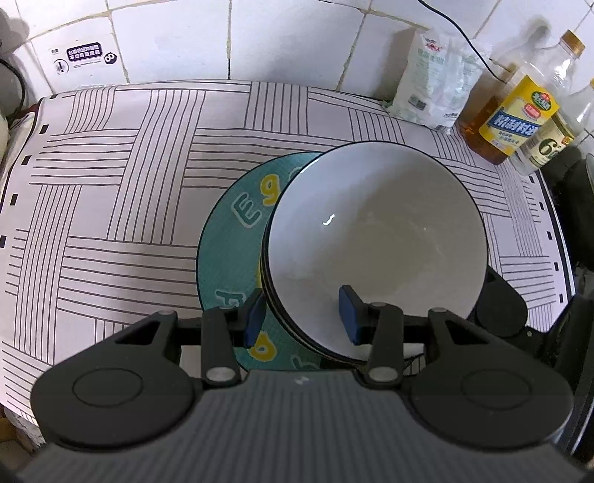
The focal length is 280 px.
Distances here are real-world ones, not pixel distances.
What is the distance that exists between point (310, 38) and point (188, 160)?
201 millimetres

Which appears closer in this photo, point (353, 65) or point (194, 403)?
point (194, 403)

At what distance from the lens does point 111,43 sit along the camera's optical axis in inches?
9.20

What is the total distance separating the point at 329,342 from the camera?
0.126 m

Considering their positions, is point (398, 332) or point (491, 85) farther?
point (491, 85)

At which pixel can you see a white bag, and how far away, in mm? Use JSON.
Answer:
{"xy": [434, 86], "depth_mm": 272}

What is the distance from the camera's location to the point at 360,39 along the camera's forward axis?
270 mm

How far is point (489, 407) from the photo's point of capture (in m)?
0.041

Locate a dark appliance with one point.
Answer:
[579, 208]

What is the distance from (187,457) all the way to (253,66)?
37.5 cm

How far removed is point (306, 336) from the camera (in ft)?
0.401

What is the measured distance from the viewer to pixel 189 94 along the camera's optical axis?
314 mm

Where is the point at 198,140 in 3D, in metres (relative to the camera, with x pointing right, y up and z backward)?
(-0.112, 0.103, -0.291)

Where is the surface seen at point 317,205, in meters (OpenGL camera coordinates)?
(0.011, 0.014, -0.155)

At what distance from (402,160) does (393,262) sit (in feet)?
0.207

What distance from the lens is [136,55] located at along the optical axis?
263 mm

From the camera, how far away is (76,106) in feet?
0.918

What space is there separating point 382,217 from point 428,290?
53 mm
